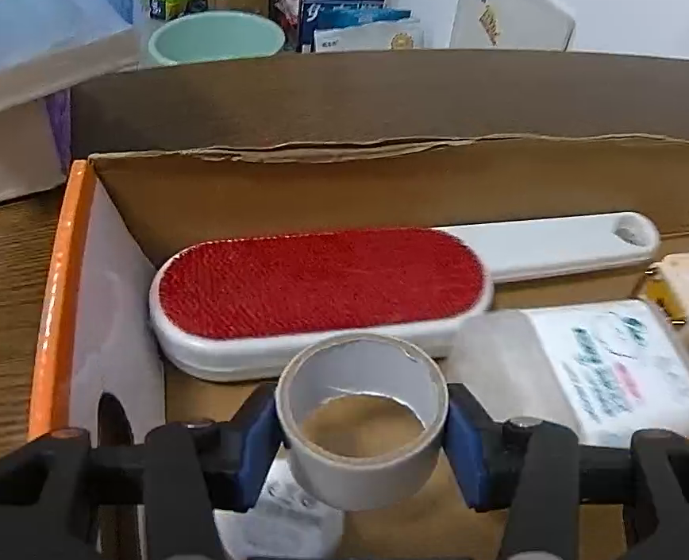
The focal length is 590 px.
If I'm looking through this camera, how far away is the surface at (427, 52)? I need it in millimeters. 419 millimeters.
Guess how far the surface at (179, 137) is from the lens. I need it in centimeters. Close to 32.1 centimeters.
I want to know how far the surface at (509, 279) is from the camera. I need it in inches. That's 9.7 inches.
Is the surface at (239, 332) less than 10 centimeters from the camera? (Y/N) N
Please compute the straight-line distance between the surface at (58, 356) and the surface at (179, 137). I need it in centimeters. Straight line: 21.2 centimeters.
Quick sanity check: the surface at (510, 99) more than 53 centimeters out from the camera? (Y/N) N
